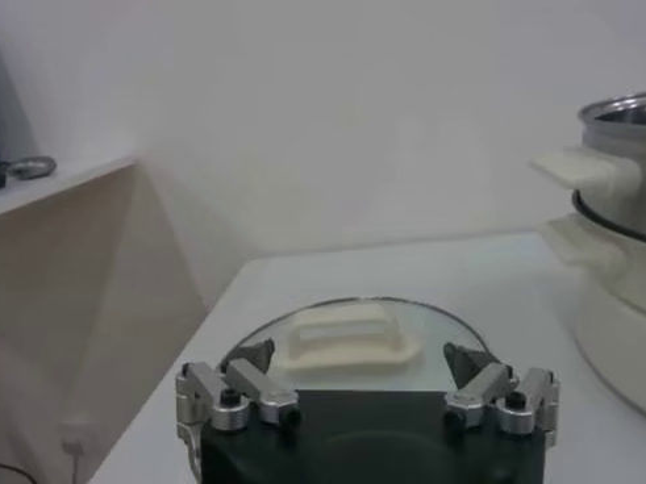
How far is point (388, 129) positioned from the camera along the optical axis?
0.659 m

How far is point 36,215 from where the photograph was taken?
80.5cm

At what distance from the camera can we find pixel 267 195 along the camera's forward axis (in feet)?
2.387

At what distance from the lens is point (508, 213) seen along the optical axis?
0.674 m

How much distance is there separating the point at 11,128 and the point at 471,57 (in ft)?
2.482

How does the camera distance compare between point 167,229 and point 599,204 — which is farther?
point 167,229

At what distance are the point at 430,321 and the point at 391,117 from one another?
0.324 m

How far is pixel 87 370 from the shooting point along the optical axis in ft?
3.049

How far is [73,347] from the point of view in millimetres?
912

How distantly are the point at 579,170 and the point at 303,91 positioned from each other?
46.1 centimetres

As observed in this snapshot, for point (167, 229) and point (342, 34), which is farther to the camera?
point (167, 229)

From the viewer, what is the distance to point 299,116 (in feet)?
2.211

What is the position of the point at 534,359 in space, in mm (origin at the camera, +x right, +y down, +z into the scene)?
(204, 113, 404)

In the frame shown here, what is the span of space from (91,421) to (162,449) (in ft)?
2.404

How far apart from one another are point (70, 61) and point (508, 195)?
2.362ft

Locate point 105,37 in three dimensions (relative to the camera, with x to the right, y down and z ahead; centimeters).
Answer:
(-33.1, -31.3, 67.5)

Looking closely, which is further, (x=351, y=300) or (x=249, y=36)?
(x=249, y=36)

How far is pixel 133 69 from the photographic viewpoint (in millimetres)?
687

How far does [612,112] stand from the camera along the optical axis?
1.253 ft

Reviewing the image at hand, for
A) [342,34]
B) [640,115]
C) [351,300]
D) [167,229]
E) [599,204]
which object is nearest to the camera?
[599,204]

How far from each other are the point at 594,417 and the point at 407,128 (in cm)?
45.7

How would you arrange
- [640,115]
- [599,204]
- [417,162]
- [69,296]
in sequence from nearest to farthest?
1. [599,204]
2. [640,115]
3. [417,162]
4. [69,296]

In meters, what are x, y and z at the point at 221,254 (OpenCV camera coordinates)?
(-0.179, 0.022, 0.781)
